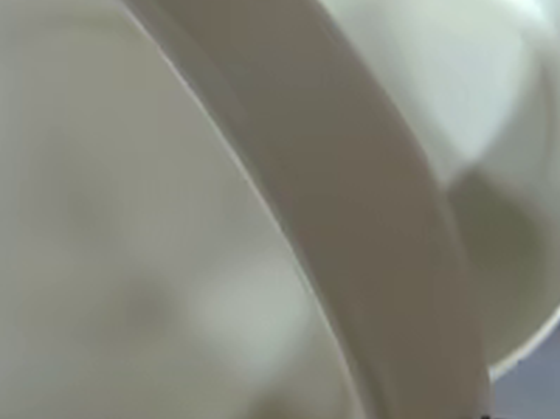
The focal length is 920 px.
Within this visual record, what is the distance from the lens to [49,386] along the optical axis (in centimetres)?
16.9

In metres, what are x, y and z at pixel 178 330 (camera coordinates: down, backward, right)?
(0.020, -0.160, -0.016)

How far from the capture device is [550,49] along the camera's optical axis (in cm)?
27.9

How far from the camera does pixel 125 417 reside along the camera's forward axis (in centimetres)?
16.6

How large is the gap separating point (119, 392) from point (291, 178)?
100 mm

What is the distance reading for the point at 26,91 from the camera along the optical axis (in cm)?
15.8

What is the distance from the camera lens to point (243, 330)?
154mm

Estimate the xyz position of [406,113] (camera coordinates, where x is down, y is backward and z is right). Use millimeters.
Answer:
(-34, -322, 46)

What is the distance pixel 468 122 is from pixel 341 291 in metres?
0.242

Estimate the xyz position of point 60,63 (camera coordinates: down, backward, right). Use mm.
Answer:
(-24, -155, -35)

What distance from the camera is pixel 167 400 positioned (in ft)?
0.534

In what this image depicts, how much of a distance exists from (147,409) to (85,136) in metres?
0.048

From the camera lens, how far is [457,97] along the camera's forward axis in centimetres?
30.8

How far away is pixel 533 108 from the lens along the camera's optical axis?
291 mm

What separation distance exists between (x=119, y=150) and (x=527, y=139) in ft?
0.580

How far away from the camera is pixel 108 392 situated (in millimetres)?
166

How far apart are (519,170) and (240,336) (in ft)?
0.558

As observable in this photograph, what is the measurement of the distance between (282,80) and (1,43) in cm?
8.5
